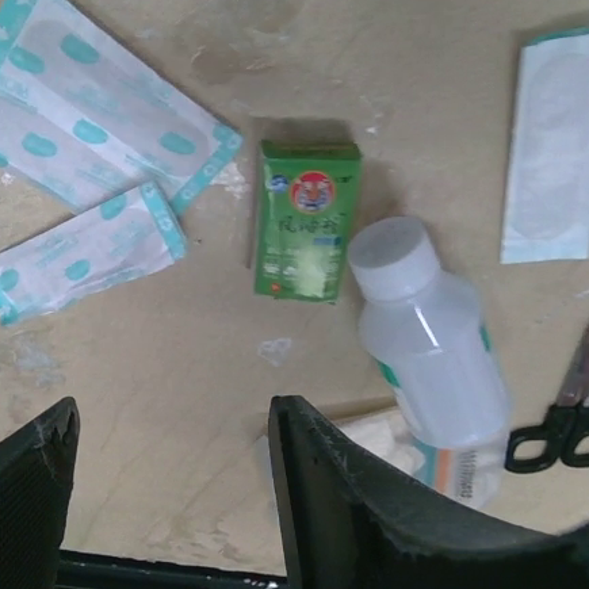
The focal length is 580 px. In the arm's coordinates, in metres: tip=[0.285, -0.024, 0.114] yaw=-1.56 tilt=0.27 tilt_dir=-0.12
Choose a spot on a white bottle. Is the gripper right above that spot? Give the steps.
White bottle: pixel (420, 324)
Spot straight below the gripper: (186, 253)
Error right in the picture ≈ 0.083 m
Error up in the picture ≈ -0.015 m
Picture right, in the arm's axes = (cos(yaw), sin(yaw)) = (cos(-1.56), sin(-1.56)) = (0.011, -1.000)
Picture up, in the arm's axes = (-sin(yaw), cos(yaw)) = (1.000, 0.011)
Move = error right * picture right + error up * picture up = 0.083 * (0.011, -1.000) + (-0.015) * (1.000, 0.011) = (-0.014, -0.083) m
Goal = tip + move = (0.285, -0.024) + (-0.014, -0.083) = (0.271, -0.107) m
Distance to move = sqrt((-0.014)^2 + (-0.083)^2) = 0.084 m
Lined up (within 0.02 m)? 0.084 >= 0.02, so no
